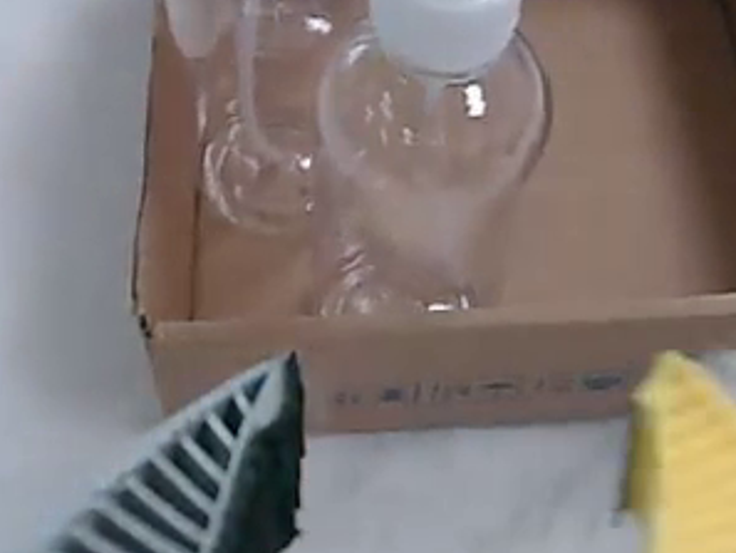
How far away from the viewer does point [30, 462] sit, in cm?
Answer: around 26.2 centimeters
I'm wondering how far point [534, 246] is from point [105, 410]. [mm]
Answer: around 116 millimeters
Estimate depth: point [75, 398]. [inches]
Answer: around 10.6 inches
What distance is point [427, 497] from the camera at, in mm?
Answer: around 264 millimeters
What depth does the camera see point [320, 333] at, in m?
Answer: around 0.234 meters
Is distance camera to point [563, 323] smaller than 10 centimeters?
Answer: no
